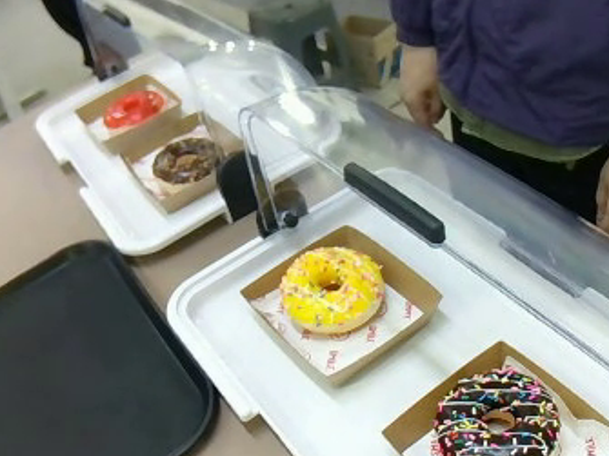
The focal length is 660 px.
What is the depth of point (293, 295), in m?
0.549
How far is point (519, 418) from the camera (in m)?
0.451
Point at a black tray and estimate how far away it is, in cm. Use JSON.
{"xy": [62, 382], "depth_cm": 59.3}
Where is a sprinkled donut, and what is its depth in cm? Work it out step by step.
Pixel: (495, 424)
Edges: (436, 436), (557, 411)
Apparent size = sqrt((557 - 436)^2 + (436 - 411)^2) = 124 px
Actual size: about 8.9 cm
Distance from the camera = focal length * actual size / apparent size = 660 * 8.9 / 124 = 47.4 cm
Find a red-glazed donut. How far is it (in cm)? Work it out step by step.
Pixel: (135, 106)
Edges: (104, 123), (160, 95)
Apparent size = sqrt((160 - 104)^2 + (123 - 95)^2) = 63 px
Actual size: about 8.8 cm
Distance from the camera = focal length * actual size / apparent size = 660 * 8.8 / 63 = 92.2 cm
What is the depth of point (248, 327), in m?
0.594
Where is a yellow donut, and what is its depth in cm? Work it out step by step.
Pixel: (333, 286)
Edges: (280, 290), (384, 290)
Apparent size = 384 - 280 = 104 px
Actual size: about 8.7 cm
Distance from the camera = focal length * actual size / apparent size = 660 * 8.7 / 104 = 55.2 cm
